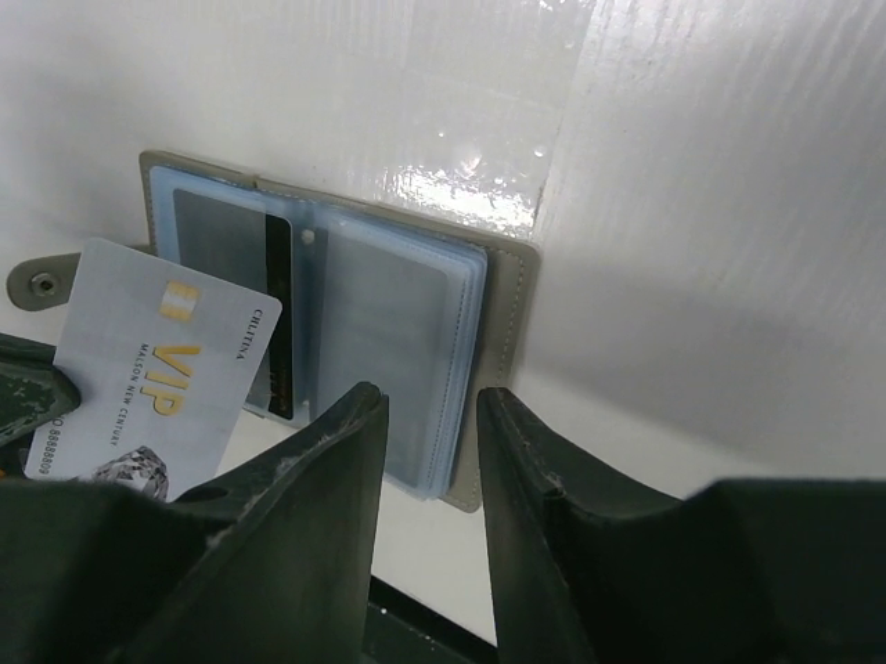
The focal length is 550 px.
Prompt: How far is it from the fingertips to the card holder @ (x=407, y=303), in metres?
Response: 0.036 meters

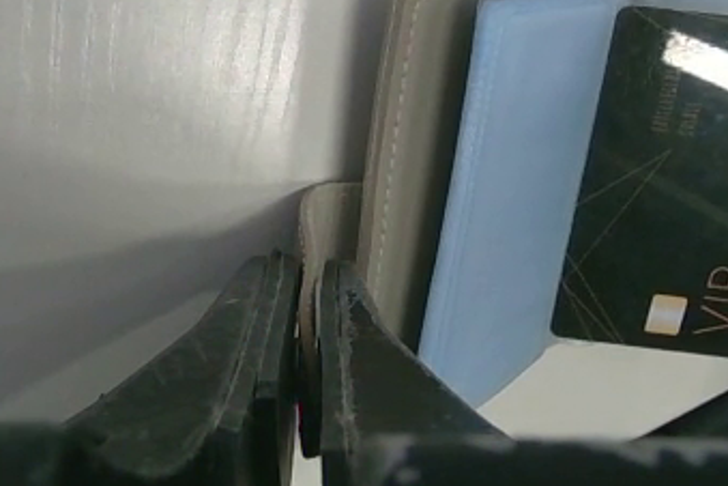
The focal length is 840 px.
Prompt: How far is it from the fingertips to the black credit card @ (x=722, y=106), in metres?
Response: 0.106 meters

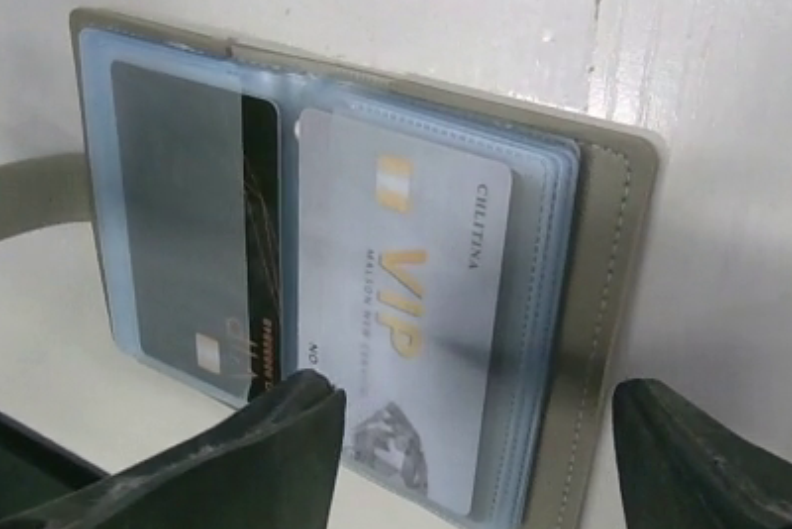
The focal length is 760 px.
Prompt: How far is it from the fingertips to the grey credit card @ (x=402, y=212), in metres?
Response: 0.045 meters

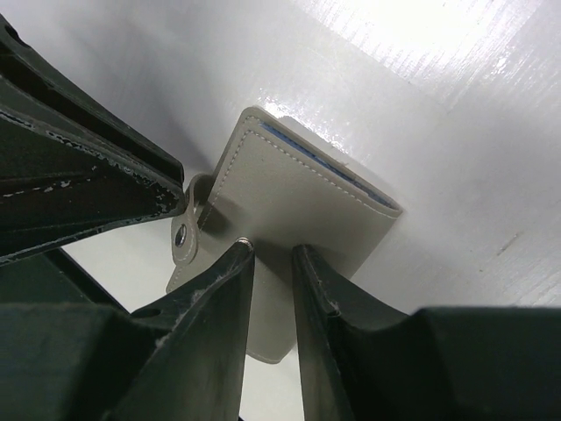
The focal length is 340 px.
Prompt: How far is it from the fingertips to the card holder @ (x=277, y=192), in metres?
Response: 0.029 meters

